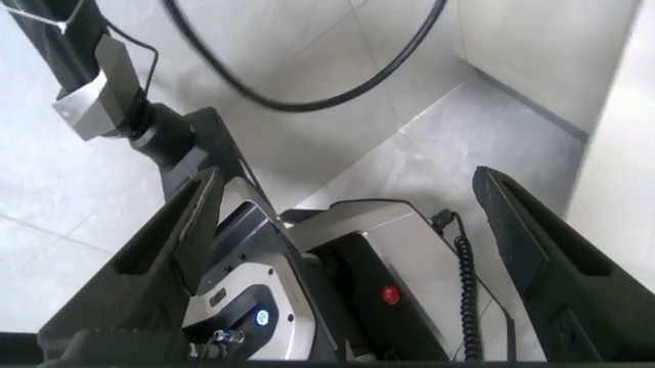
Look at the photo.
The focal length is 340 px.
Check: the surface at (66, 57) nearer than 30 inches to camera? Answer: Yes
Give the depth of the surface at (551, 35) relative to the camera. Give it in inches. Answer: Roughly 21.6 inches
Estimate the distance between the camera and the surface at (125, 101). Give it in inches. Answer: Roughly 17.2 inches
